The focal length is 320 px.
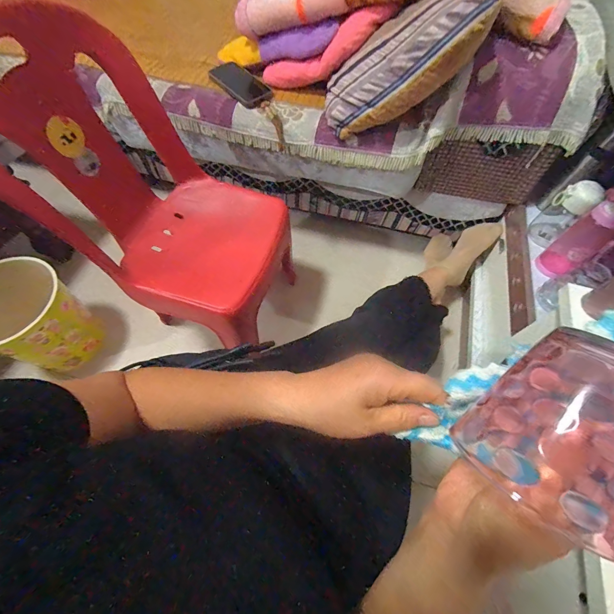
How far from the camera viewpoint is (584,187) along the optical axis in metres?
0.661

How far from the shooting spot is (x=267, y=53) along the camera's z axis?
0.723 meters

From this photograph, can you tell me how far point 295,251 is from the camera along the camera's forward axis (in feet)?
3.706

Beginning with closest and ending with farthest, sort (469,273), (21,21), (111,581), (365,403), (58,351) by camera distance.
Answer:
1. (365,403)
2. (111,581)
3. (21,21)
4. (58,351)
5. (469,273)

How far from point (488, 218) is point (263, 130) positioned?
0.645 m

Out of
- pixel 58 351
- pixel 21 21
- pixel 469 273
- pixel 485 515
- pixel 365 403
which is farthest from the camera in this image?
pixel 469 273

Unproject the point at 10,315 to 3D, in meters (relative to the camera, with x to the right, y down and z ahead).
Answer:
(-0.739, 0.020, 0.787)

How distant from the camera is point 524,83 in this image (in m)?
0.628

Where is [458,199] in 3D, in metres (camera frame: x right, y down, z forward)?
(0.406, -0.290, 0.859)

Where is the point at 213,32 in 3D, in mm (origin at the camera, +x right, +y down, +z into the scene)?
(-289, -848, 970)

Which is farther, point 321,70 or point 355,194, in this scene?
point 355,194

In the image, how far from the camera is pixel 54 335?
741 millimetres

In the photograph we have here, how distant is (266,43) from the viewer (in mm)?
712

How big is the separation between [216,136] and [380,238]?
57.3cm

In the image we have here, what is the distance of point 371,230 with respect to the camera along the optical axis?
40.96 inches

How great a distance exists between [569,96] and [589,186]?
17.8 cm

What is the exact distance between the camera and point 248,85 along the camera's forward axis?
0.742m

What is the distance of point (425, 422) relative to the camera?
245 mm

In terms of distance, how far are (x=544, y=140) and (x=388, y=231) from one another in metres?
0.445

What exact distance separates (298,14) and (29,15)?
485 mm

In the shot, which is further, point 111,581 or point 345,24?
point 345,24

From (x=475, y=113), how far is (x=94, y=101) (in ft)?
2.940
